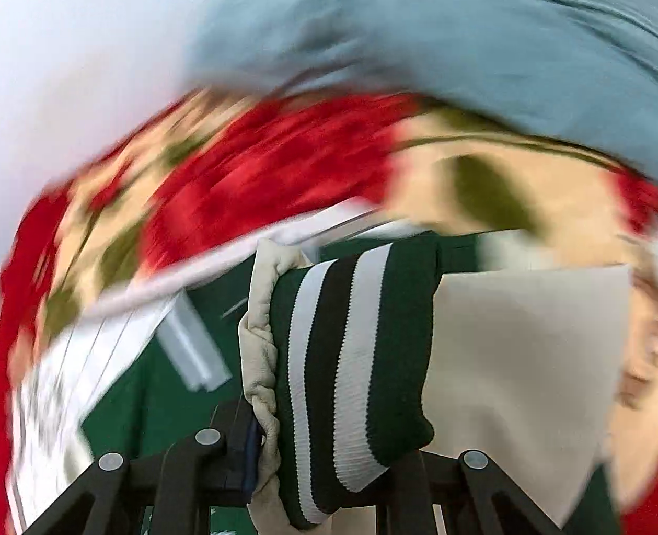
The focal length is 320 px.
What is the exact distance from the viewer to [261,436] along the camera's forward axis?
7.8 cm

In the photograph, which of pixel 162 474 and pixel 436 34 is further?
pixel 436 34

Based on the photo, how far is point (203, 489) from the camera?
0.180ft

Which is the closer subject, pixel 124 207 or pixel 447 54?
pixel 447 54

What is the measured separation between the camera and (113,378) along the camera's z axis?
34.4 centimetres

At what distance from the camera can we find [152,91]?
721 millimetres

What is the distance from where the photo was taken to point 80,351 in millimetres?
382

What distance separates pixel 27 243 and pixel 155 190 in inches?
20.38

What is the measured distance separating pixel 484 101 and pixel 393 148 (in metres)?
0.186

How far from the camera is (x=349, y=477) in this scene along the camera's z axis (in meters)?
0.061

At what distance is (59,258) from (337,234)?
630 mm

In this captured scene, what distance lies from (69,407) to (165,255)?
28.9 cm

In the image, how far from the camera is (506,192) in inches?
14.31

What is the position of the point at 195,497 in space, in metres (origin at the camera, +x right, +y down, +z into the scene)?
(-0.026, 0.047, 0.049)

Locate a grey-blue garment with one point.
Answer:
(476, 41)

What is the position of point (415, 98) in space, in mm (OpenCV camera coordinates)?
(157, -295, 494)

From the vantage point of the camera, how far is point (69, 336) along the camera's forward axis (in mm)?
404

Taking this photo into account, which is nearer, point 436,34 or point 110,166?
point 436,34
